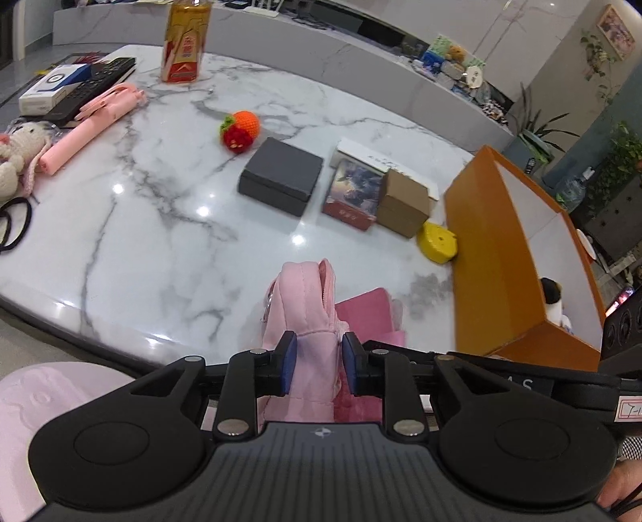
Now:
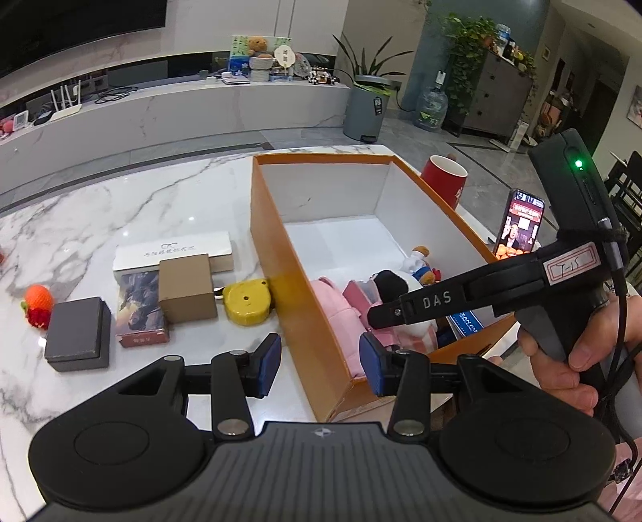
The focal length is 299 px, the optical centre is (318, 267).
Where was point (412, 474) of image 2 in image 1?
on the gripper
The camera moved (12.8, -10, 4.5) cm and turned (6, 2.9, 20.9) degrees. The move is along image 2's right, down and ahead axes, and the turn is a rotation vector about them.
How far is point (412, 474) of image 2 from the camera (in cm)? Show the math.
Match in image 1: it moves with the camera, so can't triangulate
Estimated depth ~ 4.5 cm
